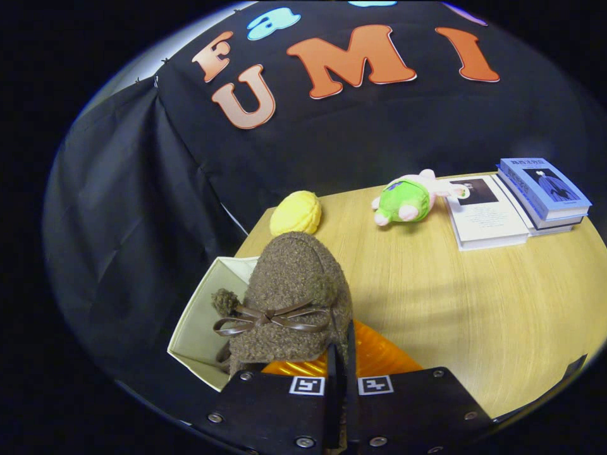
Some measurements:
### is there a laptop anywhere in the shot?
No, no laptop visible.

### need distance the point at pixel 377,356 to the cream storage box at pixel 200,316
Around 35.9 centimetres.

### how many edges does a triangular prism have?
A triangular prism has nine edges.

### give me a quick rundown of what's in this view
A gripper with orange fingers is holding a fuzzy brown item with a bow, next to a cream box. Around it are a yellow toy, a green, white and pink plush, and some books. Colorful letters are stuck on the dark fabric behind.

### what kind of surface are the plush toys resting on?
They're on a light wood-grain tabletop.

